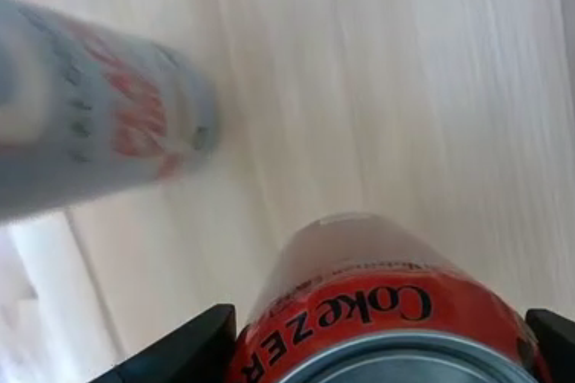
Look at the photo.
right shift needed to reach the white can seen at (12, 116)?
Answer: No
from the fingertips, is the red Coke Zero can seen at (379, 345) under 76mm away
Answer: Yes
